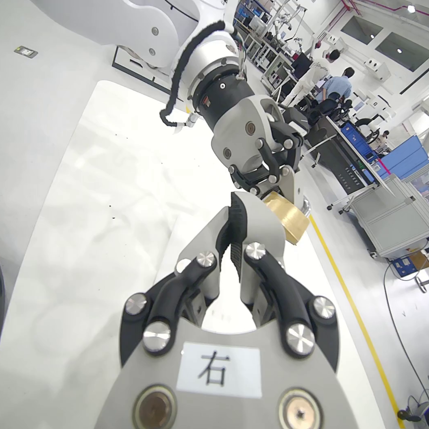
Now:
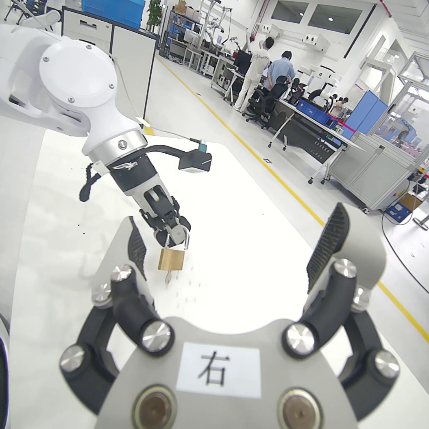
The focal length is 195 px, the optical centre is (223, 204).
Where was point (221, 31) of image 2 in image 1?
[289, 28]
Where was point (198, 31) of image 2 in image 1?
[265, 21]
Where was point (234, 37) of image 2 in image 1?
[300, 38]
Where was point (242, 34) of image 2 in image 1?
[307, 38]
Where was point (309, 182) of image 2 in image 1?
[328, 208]
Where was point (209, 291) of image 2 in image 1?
[233, 327]
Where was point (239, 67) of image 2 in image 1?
[296, 70]
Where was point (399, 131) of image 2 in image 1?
out of view
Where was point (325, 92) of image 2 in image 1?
[373, 124]
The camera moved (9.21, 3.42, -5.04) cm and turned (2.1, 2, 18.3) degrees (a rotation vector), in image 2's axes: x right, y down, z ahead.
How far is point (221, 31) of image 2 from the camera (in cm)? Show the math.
In image 1: (289, 28)
Lens distortion: too large to triangulate
Depth ~ 521.1 cm
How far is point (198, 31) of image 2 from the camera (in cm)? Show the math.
In image 1: (265, 21)
Lens distortion: too large to triangulate
Depth ~ 523.8 cm
